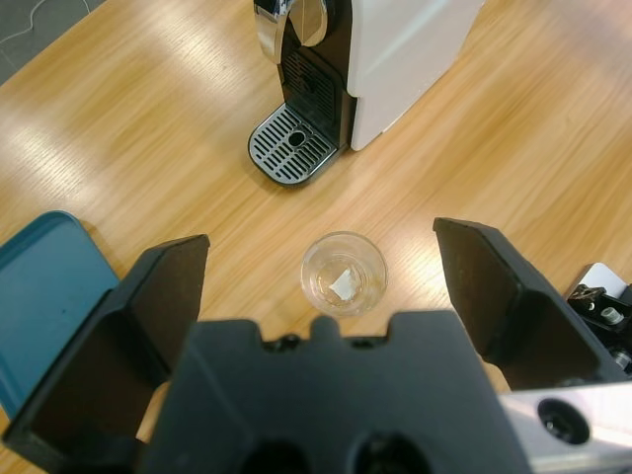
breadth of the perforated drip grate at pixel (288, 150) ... 8.2 centimetres
